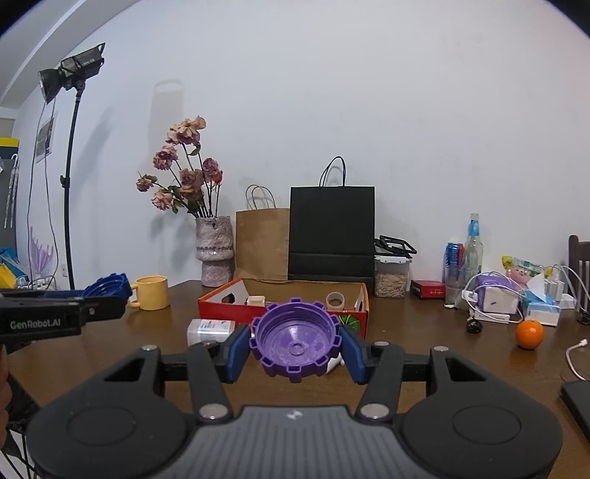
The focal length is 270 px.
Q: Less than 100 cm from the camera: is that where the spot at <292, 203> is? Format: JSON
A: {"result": true}
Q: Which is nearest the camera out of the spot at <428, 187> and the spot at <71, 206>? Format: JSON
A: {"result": "spot at <428, 187>"}
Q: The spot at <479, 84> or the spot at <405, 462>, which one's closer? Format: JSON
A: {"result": "spot at <405, 462>"}
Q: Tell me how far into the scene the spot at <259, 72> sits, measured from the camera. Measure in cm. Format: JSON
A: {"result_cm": 85.7}
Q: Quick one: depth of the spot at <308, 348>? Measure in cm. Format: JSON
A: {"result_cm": 14.3}
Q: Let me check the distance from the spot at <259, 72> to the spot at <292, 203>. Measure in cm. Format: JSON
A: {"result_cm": 57.6}
